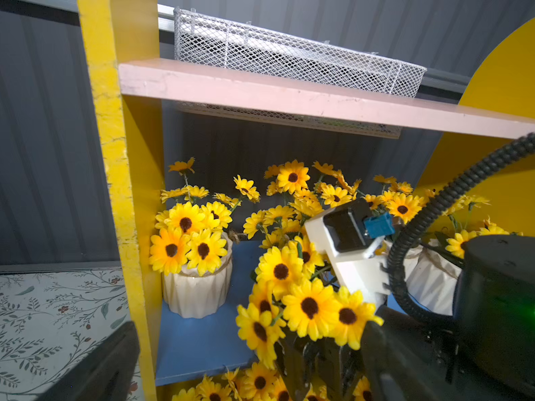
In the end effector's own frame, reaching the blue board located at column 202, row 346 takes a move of 2.1 inches left, 6.7 inches down and 4.0 inches forward.
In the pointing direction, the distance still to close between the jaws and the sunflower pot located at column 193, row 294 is 5.1 inches.
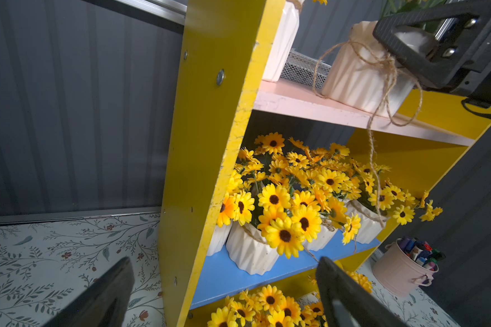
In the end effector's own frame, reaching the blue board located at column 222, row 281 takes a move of 0.1 inches left, 7.6 inches down and 4.4 inches forward.
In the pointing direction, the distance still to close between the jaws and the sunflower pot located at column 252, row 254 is 5.2 inches.
